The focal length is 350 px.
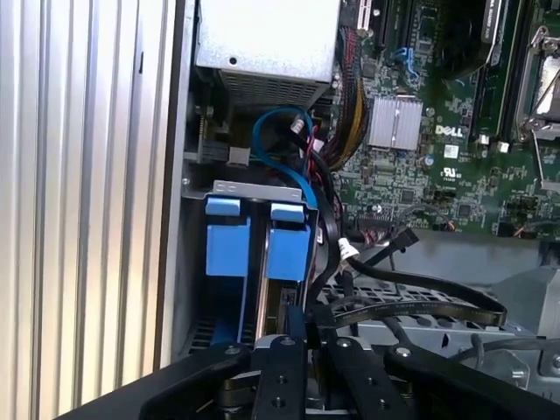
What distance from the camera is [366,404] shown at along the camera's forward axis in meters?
0.079

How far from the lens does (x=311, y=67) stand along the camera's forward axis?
6.17 inches

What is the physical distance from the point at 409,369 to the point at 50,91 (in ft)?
1.156

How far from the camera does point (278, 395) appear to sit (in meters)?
0.083

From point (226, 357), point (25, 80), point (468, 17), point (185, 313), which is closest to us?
point (226, 357)

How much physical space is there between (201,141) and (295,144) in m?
0.076

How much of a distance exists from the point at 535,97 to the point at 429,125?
0.330ft

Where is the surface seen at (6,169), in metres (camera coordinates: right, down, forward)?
(-0.248, -0.040, 0.309)

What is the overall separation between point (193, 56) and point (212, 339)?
18.3 centimetres

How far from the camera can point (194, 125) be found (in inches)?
7.04

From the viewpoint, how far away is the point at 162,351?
16.7cm

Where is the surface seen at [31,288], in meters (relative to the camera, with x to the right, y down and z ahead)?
(-0.235, 0.071, 0.324)

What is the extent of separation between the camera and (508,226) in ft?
1.068

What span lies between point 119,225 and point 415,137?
0.280 metres

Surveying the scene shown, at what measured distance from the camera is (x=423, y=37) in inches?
11.74

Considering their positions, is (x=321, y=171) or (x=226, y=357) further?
(x=321, y=171)

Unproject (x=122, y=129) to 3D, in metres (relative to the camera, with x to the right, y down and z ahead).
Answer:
(-0.145, -0.076, 0.314)

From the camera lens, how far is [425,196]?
1.045 ft

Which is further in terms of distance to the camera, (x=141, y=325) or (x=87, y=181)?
(x=141, y=325)

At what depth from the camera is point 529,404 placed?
0.080 meters

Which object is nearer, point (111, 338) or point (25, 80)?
point (25, 80)

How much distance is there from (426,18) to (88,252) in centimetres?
37.1

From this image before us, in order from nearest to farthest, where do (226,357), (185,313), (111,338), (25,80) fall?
(226,357) < (185,313) < (25,80) < (111,338)
